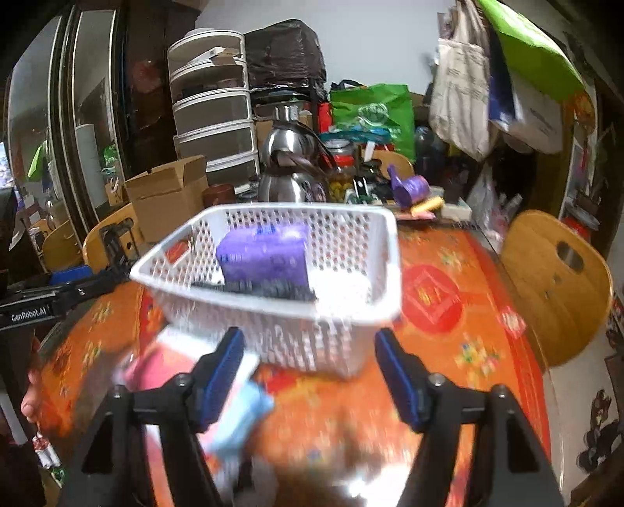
Question: What is the distance between the camera and the spot at x=297, y=381?
1: 0.518 m 2: 0.248 m
Answer: 2

Question: The spot at x=261, y=415 nearer to the lens than the purple tissue pack at pixel x=265, y=253?
1: No 2: Yes
Answer: 2

Question: How far apart are the purple tissue pack at pixel x=265, y=253 and the white perforated basket at pixel x=268, y=304 in real space, point to point?
1: 0.117 m 2: 0.059 m
Answer: 1

Question: How far back from the lens is the white perforated basket at pixel x=268, y=304?
1: 0.095 m 2: 0.178 m 3: 0.336 m
Answer: 2

Question: Is the spot at x=247, y=449 further back in the scene than the spot at x=272, y=270?
1: Yes 2: No
Answer: 2

